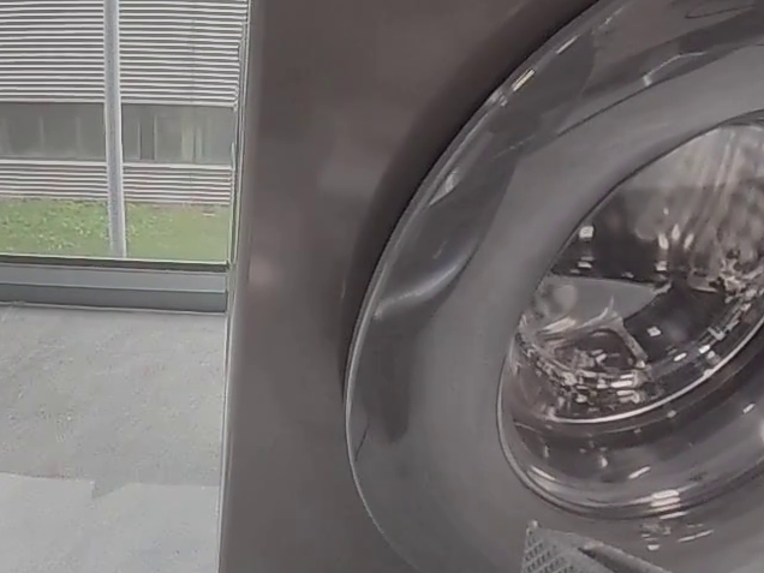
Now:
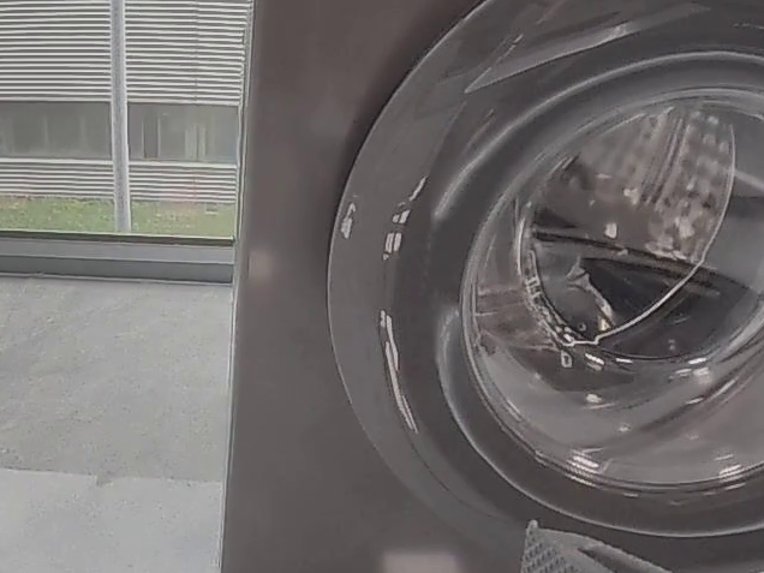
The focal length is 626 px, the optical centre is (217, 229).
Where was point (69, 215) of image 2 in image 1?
[53, 238]
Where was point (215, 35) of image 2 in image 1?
[211, 35]
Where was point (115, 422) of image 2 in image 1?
[99, 474]
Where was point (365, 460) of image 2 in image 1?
[379, 560]
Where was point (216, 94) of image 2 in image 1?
[212, 95]
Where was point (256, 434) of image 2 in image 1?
[252, 536]
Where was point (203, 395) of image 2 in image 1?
[196, 443]
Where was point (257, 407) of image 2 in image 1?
[253, 509]
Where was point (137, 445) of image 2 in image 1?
[123, 502]
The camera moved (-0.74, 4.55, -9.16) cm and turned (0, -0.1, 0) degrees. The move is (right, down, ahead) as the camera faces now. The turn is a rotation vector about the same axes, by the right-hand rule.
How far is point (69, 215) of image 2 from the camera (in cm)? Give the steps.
In image 1: (53, 238)
Lens distortion: small
Without the rotation = (53, 238) rotated by (0, 0.1, 0) degrees = (54, 238)
Shift in y = 238 - 215 = 23 px
Pixels from centre = 238 - 229 = 9 px
Depth = (focal length · move down - pixels from centre · move ahead) / shift = (626 · 4.55 - 9 · (-9.16)) / 23 = (2848.3 - (-82.44)) / 23 = 2930.74 / 23 = 127.4 cm
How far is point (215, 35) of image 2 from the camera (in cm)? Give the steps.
In image 1: (211, 35)
Lens distortion: small
Without the rotation = (211, 35) rotated by (0, 0.1, 0) degrees = (212, 35)
Shift in x = 212 - 215 = -3 px, too small to triangulate
Depth ≈ 108.9 cm
